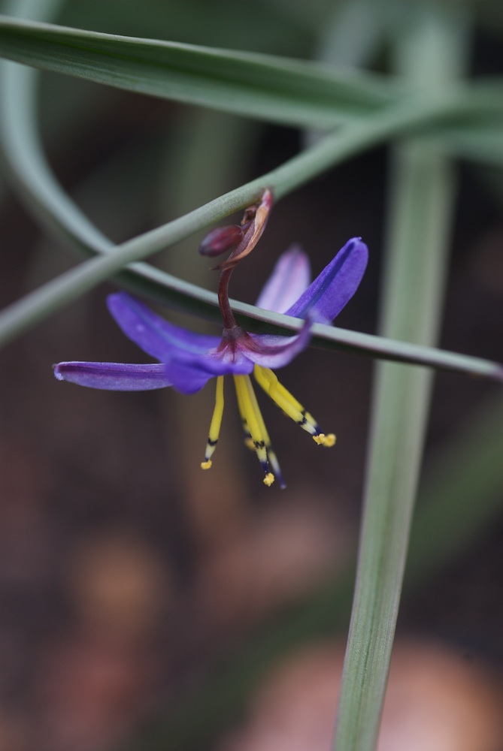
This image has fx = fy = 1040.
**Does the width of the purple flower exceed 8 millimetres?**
yep

